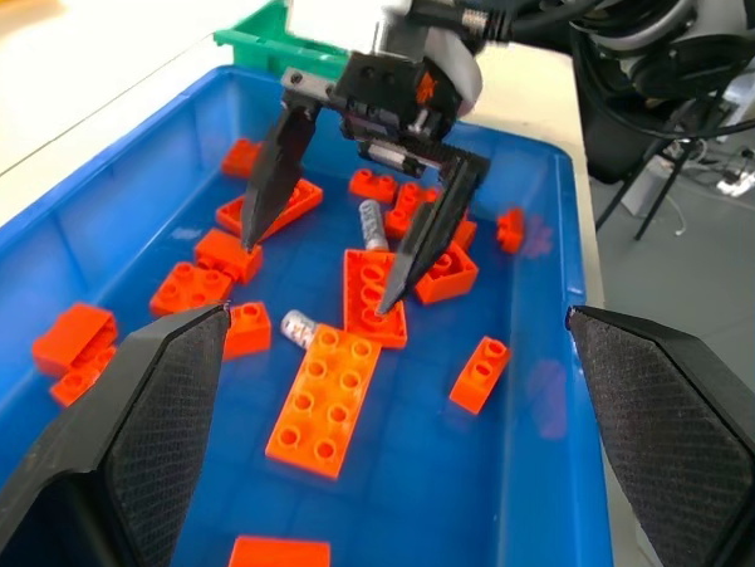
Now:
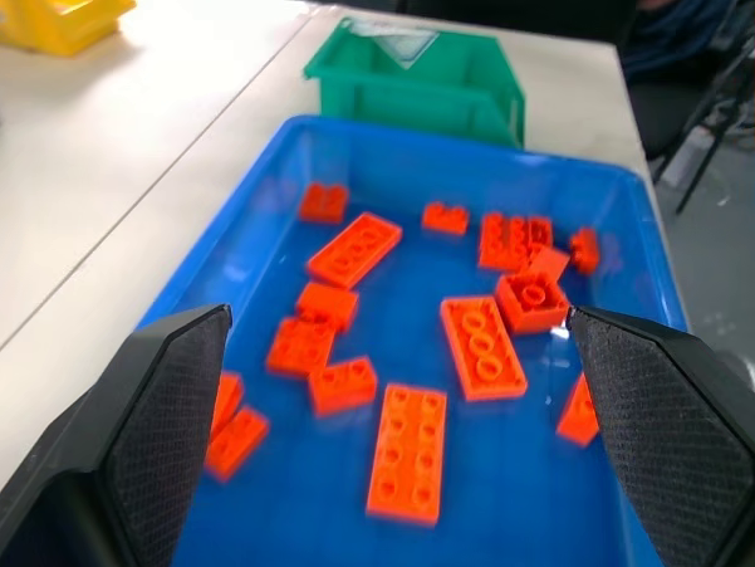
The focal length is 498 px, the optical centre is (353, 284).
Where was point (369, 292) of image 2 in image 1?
[278, 247]
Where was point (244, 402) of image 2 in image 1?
[118, 341]
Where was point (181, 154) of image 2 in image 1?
[112, 102]
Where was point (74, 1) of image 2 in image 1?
out of view
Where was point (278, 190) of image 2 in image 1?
[195, 135]
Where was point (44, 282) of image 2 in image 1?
out of view
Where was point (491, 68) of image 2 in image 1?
hidden
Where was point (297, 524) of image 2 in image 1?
hidden
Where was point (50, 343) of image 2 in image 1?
out of view
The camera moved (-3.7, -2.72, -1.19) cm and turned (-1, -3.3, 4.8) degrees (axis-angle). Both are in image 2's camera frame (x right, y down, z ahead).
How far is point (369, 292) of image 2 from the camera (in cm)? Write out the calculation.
In image 1: (278, 247)
Lens distortion: small
Without the rotation = (278, 247) rotated by (1, 3.3, -4.8) degrees = (304, 244)
Parallax in x = 304 - 369 = -65 px
Pixels from centre = 304 - 353 = -49 px
Depth = (focal length * move right - pixels from centre * move ahead) / parallax = (498 * (-3.7) - (-49) * (-1.19)) / (-65) = (-1842.6 - 58.31) / (-65) = -1900.91 / (-65) = 29.2 cm
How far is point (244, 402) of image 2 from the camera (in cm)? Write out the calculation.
In image 1: (118, 341)
Lens distortion: small
Without the rotation = (118, 341) rotated by (1, 3.3, -4.8) degrees = (158, 349)
Parallax in x = 158 - 244 = -86 px
Pixels from centre = 158 - 353 = -195 px
Depth = (focal length * move right - pixels from centre * move ahead) / parallax = (498 * (-3.7) - (-195) * (-1.19)) / (-86) = (-1842.6 - 232.05) / (-86) = -2074.65 / (-86) = 24.1 cm
